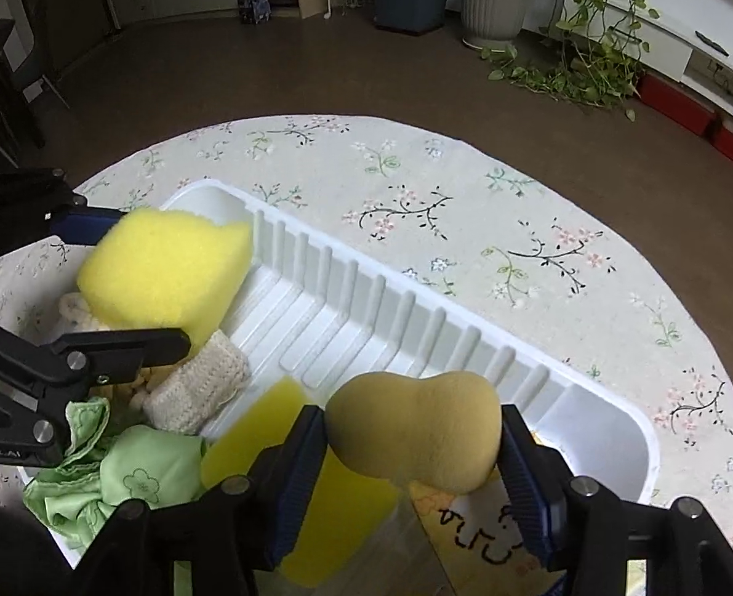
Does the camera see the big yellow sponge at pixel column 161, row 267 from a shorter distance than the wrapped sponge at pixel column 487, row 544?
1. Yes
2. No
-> 2.
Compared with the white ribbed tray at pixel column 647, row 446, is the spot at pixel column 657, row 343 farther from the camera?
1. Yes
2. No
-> 1.
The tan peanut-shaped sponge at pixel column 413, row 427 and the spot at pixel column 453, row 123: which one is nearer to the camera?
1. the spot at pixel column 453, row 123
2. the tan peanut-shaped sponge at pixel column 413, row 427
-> 2.
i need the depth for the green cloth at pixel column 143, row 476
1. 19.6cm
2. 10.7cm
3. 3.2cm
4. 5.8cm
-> 2.
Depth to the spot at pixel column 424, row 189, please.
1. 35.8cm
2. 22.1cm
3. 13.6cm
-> 2.
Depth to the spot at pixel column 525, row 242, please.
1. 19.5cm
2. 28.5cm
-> 1.
